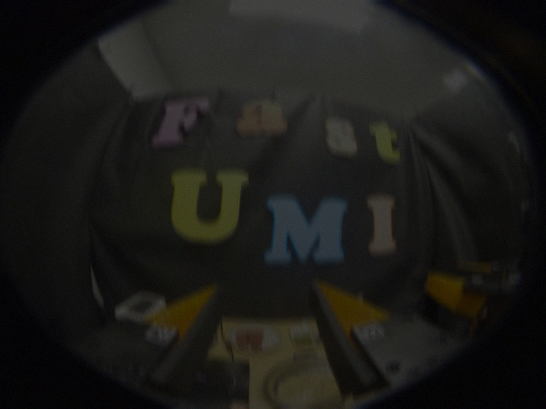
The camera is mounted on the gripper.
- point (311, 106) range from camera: 33.6 inches
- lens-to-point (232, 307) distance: 28.2 inches
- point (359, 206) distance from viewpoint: 31.4 inches
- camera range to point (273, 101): 34.0 inches
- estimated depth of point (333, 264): 30.0 inches
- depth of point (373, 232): 31.1 inches
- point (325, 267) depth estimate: 29.9 inches
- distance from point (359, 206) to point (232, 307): 31.9 inches
